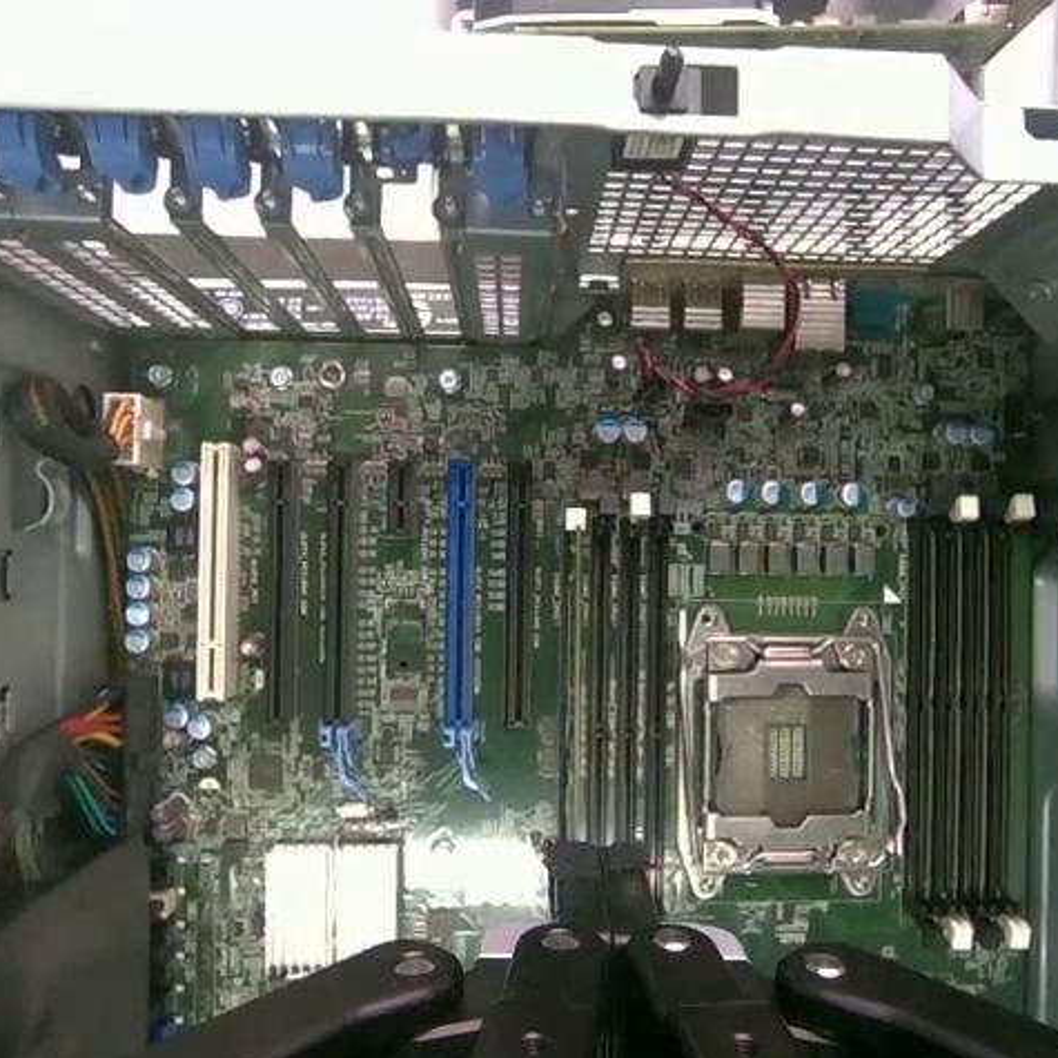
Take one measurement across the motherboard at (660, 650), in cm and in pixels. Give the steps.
Actual size ≈ 32.1 cm
Edges: (137, 660), (1028, 643)
Apparent size = √((1028 − 137)² + (660 − 643)²) = 891 px
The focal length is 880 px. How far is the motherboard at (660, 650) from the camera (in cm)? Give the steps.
Distance from the camera = focal length × actual size / apparent size = 880 × 32.1 / 891 = 31.7 cm
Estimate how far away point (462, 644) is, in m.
0.302
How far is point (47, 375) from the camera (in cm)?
26.6
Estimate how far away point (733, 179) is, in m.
0.221
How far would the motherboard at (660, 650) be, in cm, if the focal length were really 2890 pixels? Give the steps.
Distance from the camera = focal length × actual size / apparent size = 2890 × 32.1 / 891 = 104.1 cm
